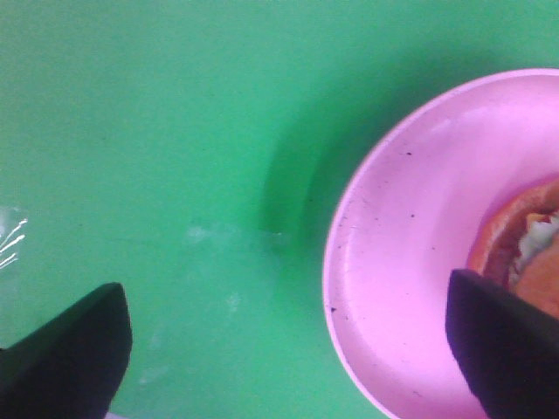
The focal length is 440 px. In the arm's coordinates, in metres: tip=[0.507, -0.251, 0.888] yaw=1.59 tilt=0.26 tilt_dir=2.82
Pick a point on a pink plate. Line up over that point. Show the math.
Pink plate: at (393, 262)
Where the gripper would land: (254, 222)
Error right in the picture ≈ 0.078 m
Error up in the picture ≈ -0.022 m
Picture right, in the arm's axes = (cos(yaw), sin(yaw)) = (cos(1.59), sin(1.59)) = (-0.019, 1.000)
Picture up, in the arm's axes = (-sin(yaw), cos(yaw)) = (-1.000, -0.019)
Move = error right × picture right + error up × picture up = 0.078 × (-0.019, 1.000) + (-0.022) × (-1.000, -0.019) = (0.021, 0.078) m
Target = tip + move = (0.507, -0.251) + (0.021, 0.078) = (0.528, -0.173) m
Length of the move = √(0.021² + 0.078²) = 0.081 m
Lined up to begin with (within 0.02 m)? 0.081 ≥ 0.02, so no
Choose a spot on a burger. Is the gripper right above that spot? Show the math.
Burger: at (515, 227)
Where the gripper would land: (254, 222)
Error right in the picture ≈ 0.140 m
Error up in the picture ≈ -0.001 m
Picture right, in the arm's axes = (cos(yaw), sin(yaw)) = (cos(1.59), sin(1.59)) = (-0.019, 1.000)
Picture up, in the arm's axes = (-sin(yaw), cos(yaw)) = (-1.000, -0.019)
Move = error right × picture right + error up × picture up = 0.140 × (-0.019, 1.000) + (-0.001) × (-1.000, -0.019) = (-0.002, 0.140) m
Target = tip + move = (0.507, -0.251) + (-0.002, 0.140) = (0.505, -0.111) m
Length of the move = √((-0.002)² + 0.140²) = 0.140 m
Lined up (within 0.02 m)? 0.140 ≥ 0.02, so no
